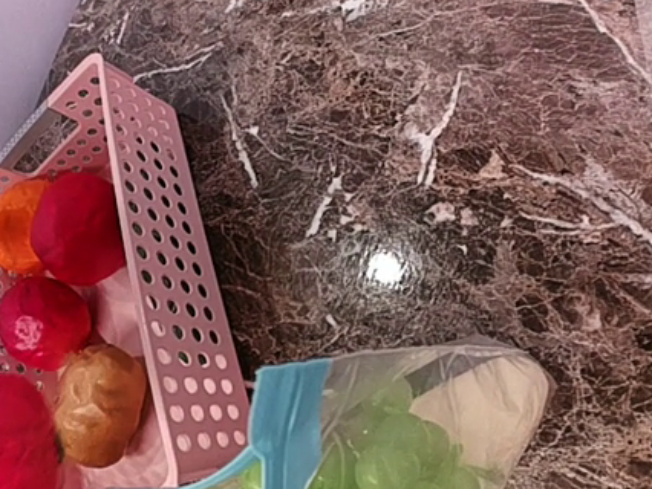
The spot at (360, 314) from the spot at (71, 20), distance? [centimetres] ~50.9 centimetres
Is distance camera to the spot at (293, 346) smaller than 20 centimetres? Yes or no? no
Would you say the spot at (71, 20) or the spot at (440, 340) is farther from the camera? the spot at (71, 20)
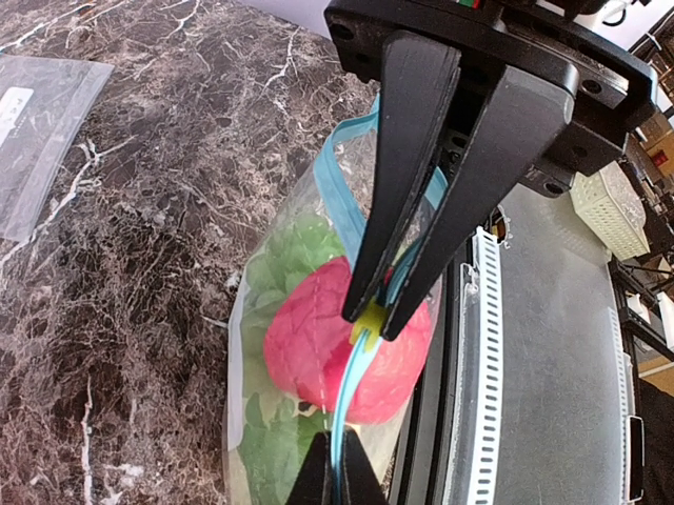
The spot at (312, 331) from the spot at (79, 325), distance? [centimetres] ~19.6 centimetres
Is distance camera to the spot at (79, 325) smaller than 50 centimetres? Yes or no? yes
Would you say the spot at (76, 472) or the spot at (563, 99) is farther from the camera? the spot at (76, 472)
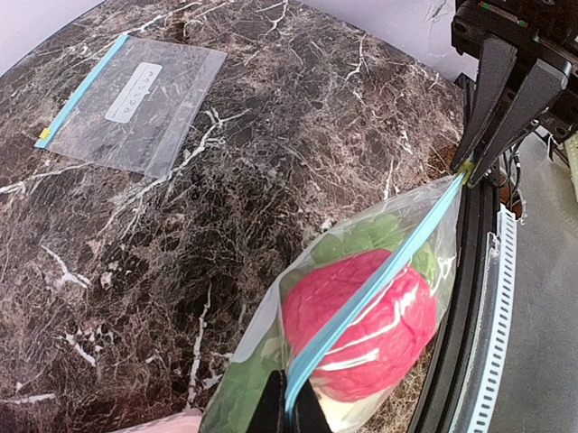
The spot at (194, 246) from the spot at (536, 171), distance? [centimetres] ~65.7 centimetres
Is distance camera to the spot at (53, 137) smaller than 60 centimetres? Yes or no? yes
Would you say the spot at (454, 298) or the spot at (536, 171) is farther from the camera? the spot at (536, 171)
